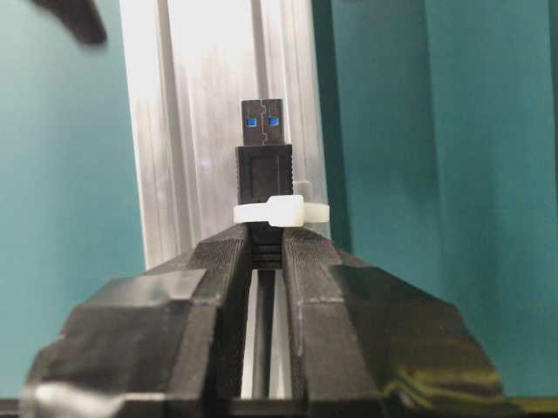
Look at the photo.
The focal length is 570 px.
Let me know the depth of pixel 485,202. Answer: About 203 millimeters
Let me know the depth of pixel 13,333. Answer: About 207 millimeters
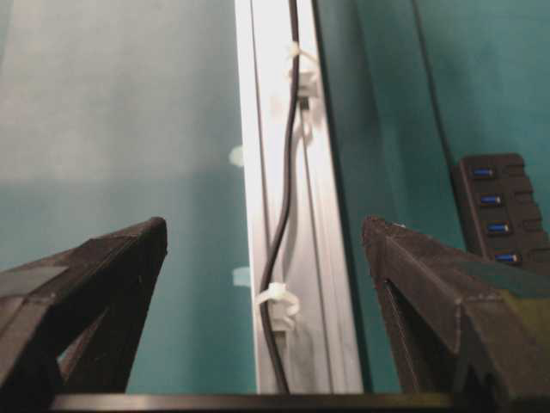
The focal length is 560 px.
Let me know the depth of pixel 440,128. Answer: About 416 millimeters
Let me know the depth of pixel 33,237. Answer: About 383 millimeters
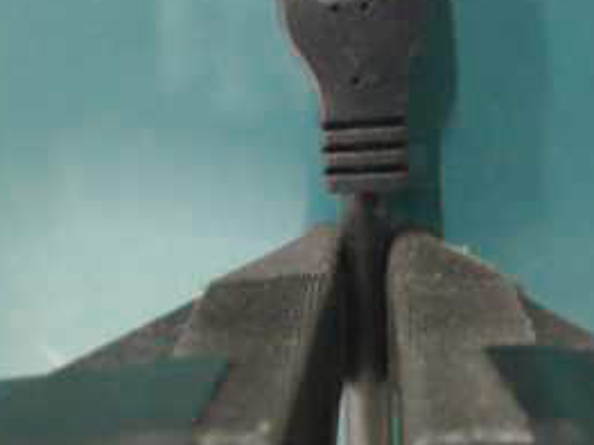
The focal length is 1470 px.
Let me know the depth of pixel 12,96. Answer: About 160 millimeters
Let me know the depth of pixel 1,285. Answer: About 169 millimeters
